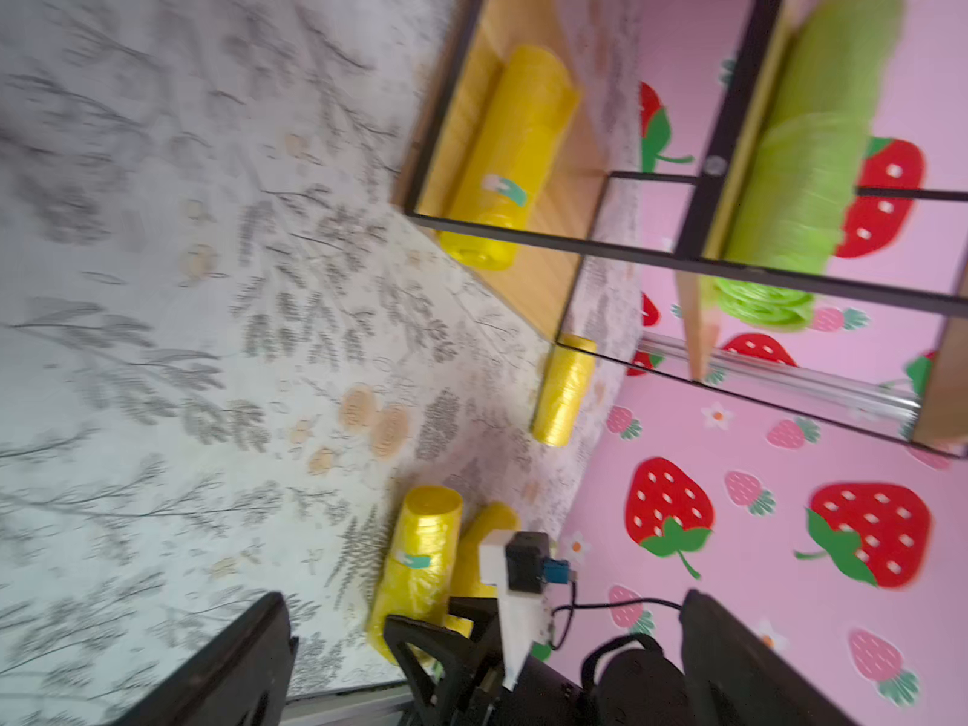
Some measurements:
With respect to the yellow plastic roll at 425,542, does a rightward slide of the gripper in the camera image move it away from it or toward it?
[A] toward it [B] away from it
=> B
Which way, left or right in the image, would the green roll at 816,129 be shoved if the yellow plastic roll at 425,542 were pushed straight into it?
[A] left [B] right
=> B
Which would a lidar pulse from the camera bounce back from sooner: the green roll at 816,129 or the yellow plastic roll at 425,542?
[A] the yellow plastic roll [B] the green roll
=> B
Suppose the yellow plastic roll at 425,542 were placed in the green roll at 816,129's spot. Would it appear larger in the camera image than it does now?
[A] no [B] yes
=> B
